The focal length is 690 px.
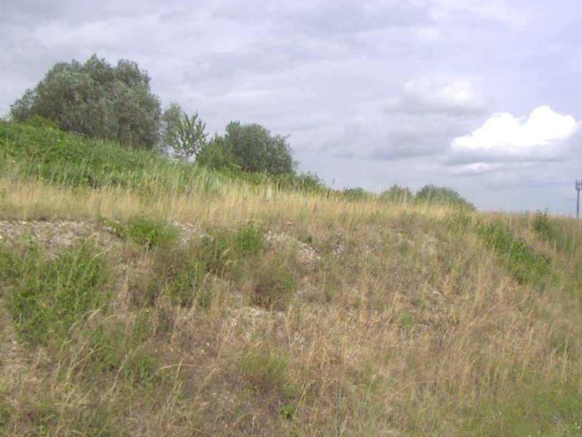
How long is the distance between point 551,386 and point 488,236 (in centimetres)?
697

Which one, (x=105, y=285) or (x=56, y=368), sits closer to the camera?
(x=56, y=368)

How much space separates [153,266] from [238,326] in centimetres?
117

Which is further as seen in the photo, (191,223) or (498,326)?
(498,326)

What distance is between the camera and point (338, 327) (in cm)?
857

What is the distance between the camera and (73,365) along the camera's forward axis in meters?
5.73

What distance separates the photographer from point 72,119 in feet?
206

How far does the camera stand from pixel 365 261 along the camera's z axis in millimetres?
10554

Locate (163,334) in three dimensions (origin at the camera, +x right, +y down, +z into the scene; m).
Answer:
(-1.27, 1.11, 6.73)

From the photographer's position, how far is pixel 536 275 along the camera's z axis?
14.3 m

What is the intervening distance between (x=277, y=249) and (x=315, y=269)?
3.89ft

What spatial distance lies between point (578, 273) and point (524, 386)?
10.3 metres

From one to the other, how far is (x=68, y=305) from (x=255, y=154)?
67.0m

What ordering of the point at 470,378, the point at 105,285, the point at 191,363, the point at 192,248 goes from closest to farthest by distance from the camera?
the point at 191,363, the point at 105,285, the point at 192,248, the point at 470,378

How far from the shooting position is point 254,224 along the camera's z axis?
9933mm

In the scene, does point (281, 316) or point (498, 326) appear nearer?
point (281, 316)

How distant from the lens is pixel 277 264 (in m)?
8.77

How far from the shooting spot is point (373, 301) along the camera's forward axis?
9.71m

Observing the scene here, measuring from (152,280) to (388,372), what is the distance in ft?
9.33

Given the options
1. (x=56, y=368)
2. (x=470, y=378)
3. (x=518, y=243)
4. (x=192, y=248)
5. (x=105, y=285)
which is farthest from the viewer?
(x=518, y=243)

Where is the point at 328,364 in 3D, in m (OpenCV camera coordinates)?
(0.42, 1.56, 7.62)

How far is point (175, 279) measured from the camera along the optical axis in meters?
7.67

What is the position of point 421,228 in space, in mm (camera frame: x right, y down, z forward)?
(2618, 196, 14190)
